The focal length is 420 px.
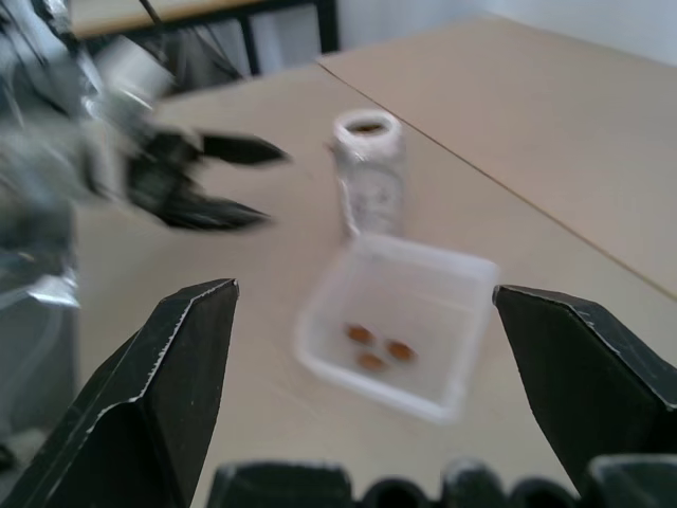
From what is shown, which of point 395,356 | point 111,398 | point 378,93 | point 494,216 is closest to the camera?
point 111,398

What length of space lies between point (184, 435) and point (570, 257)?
33.6 centimetres

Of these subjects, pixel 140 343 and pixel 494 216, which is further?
pixel 494 216

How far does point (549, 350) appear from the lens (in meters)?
0.08

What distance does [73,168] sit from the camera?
287mm

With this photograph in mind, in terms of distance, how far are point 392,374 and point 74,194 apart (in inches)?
10.13

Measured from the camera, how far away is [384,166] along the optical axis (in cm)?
31.0

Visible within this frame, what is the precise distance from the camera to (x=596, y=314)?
72 millimetres

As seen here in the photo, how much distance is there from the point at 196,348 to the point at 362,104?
0.54 m

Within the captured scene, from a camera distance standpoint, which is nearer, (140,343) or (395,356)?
(140,343)

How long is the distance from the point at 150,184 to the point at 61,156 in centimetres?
6.2

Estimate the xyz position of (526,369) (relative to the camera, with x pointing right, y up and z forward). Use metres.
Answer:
(0.042, -0.025, 0.088)

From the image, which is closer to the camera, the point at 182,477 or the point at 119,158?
the point at 182,477

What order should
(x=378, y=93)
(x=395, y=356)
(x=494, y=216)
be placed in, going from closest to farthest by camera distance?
1. (x=395, y=356)
2. (x=494, y=216)
3. (x=378, y=93)

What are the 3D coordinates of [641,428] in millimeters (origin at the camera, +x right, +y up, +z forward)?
(45, -26, 60)

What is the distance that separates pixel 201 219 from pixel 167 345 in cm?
23.6

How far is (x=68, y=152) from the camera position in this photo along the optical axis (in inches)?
11.11

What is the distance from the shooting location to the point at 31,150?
0.917 ft

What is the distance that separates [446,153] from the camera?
1.479 ft

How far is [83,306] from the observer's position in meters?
0.35

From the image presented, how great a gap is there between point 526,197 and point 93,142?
358 mm

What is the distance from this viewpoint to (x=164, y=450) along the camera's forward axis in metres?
0.06

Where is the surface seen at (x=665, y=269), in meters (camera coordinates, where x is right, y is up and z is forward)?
(0.249, -0.012, 0.306)
